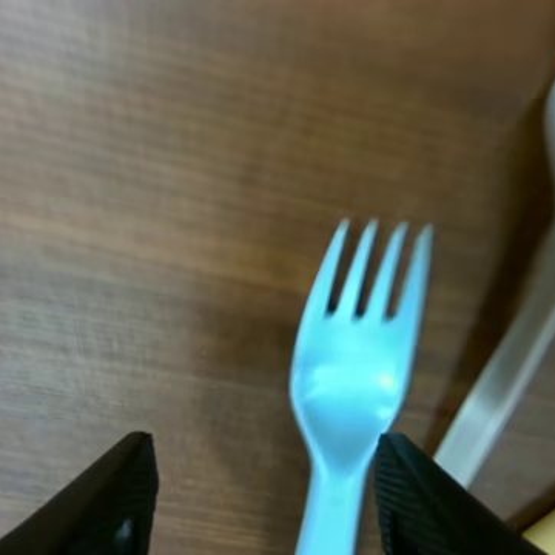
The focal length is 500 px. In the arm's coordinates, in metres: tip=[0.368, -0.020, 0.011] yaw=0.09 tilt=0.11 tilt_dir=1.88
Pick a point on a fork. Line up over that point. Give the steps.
Fork: pixel (353, 349)
Spot straight below the gripper: (268, 393)
Offset right in the image ≈ 0.018 m
Offset up in the image ≈ 0.014 m
Image right, in the arm's axes = (cos(yaw), sin(yaw)) = (cos(0.09), sin(0.09)) = (0.996, 0.090)
Image up, in the arm's axes = (-sin(yaw), cos(yaw)) = (-0.090, 0.996)
Move = offset right · image right + offset up · image up = 0.018 · (0.996, 0.090) + 0.014 · (-0.090, 0.996) = (0.017, 0.016) m
New position = tip + move = (0.368, -0.020) + (0.017, 0.016) = (0.385, -0.004) m
Distance to move = √(0.017² + 0.016²) = 0.023 m
Already lined up (within 0.02 m)? 0.023 ≥ 0.02, so no
